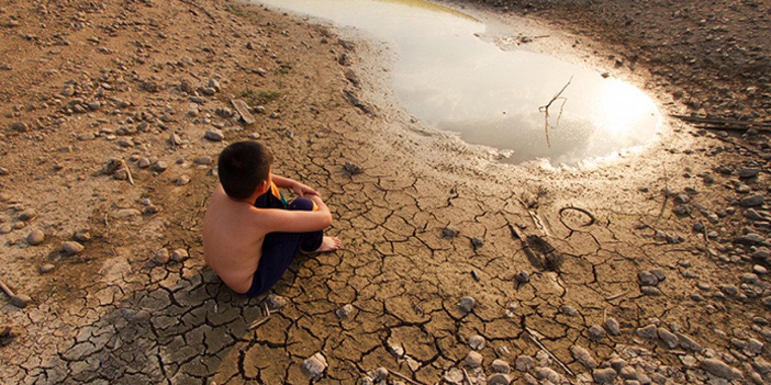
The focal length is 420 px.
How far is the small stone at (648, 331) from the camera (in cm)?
250.4
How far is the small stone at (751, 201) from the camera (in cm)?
350.0
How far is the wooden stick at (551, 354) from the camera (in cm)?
241.6
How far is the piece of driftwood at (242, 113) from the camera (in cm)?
455.1
